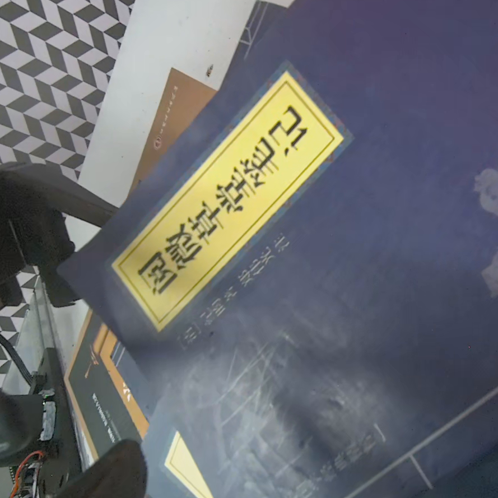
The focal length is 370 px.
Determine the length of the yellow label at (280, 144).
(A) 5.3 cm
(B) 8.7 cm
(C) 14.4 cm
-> (B)
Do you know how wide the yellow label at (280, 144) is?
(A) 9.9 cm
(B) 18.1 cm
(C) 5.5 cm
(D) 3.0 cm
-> (D)
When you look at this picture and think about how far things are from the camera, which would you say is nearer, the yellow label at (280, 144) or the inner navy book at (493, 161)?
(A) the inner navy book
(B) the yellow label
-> (A)
